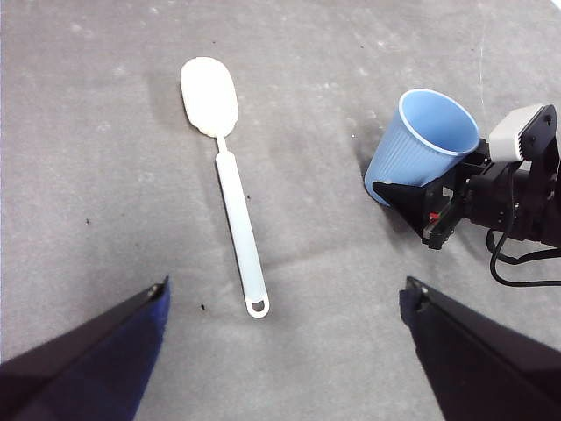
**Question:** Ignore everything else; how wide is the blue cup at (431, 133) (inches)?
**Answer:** Something like 2.6 inches.

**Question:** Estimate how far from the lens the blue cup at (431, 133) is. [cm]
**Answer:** Close to 40.1 centimetres.

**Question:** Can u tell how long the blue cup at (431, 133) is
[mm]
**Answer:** Around 119 millimetres long.

